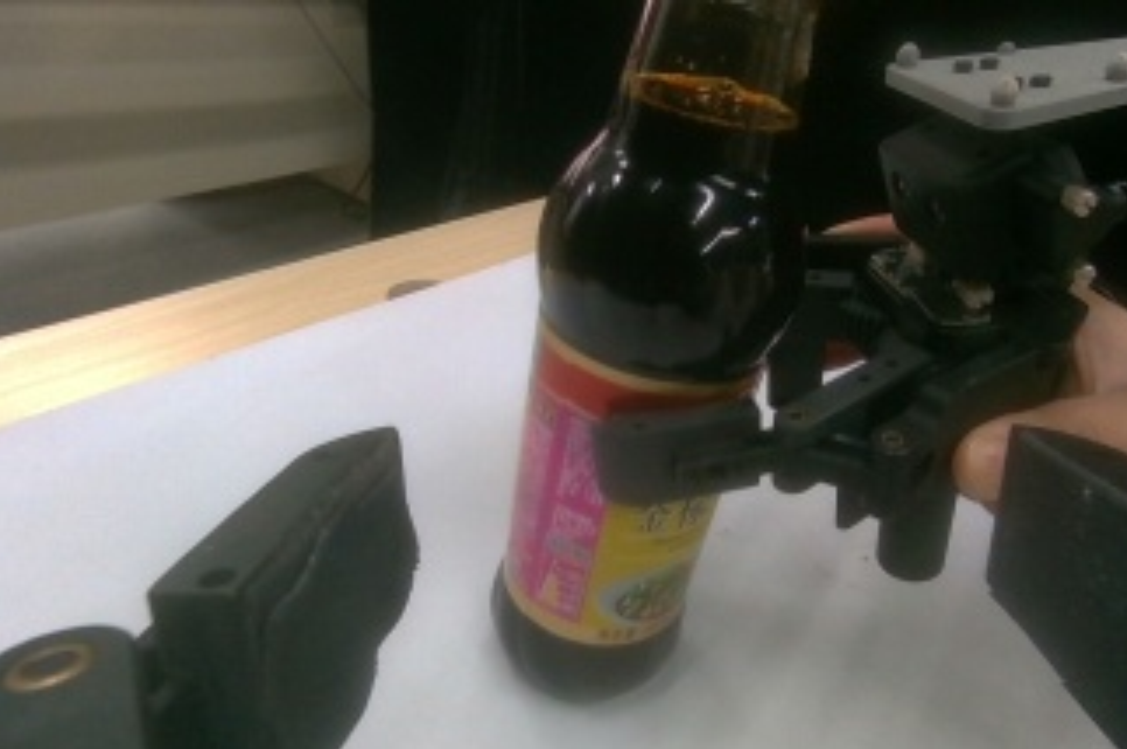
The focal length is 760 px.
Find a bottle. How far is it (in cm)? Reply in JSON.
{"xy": [670, 288], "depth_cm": 16.3}
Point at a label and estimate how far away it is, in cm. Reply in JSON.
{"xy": [596, 565], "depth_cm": 21.0}
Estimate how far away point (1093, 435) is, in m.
0.181
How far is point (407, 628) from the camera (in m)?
0.264
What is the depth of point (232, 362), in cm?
36.6
